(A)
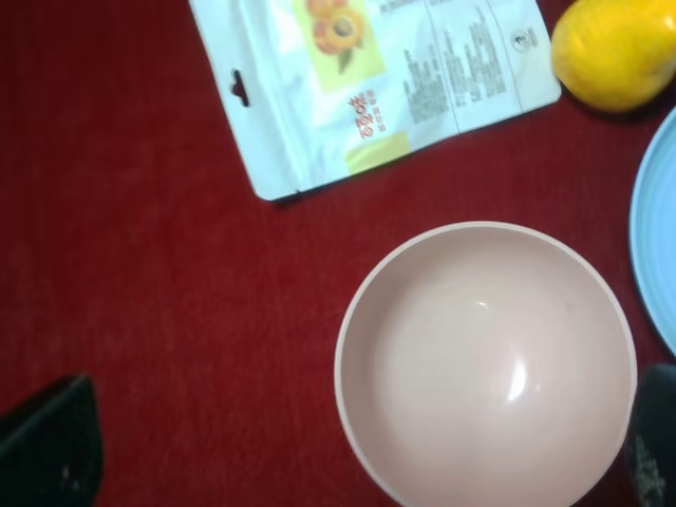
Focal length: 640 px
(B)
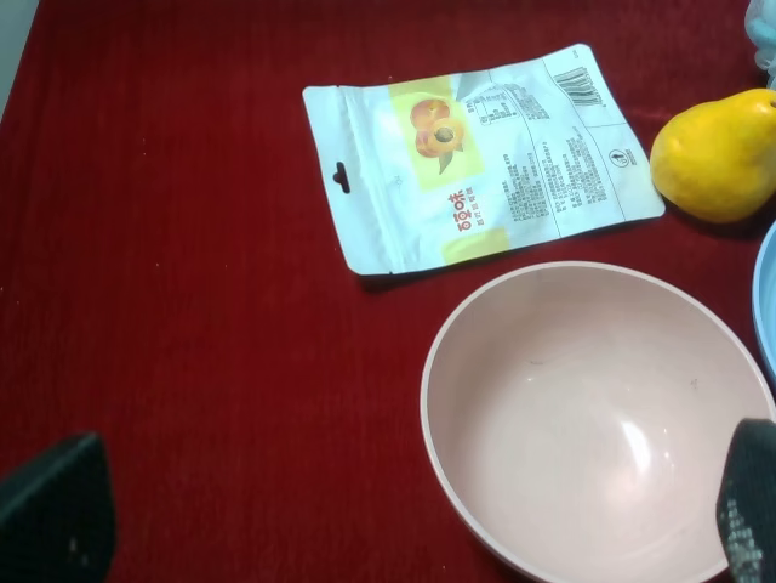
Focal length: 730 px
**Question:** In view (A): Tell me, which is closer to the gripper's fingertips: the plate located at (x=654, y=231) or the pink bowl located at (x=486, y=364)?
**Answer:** the pink bowl

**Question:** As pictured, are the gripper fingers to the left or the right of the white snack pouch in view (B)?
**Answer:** left

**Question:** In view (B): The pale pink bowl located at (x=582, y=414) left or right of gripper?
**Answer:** right

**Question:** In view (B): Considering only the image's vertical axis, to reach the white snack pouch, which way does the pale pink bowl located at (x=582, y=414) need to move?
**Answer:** up

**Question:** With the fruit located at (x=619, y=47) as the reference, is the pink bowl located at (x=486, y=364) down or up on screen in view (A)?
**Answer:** down

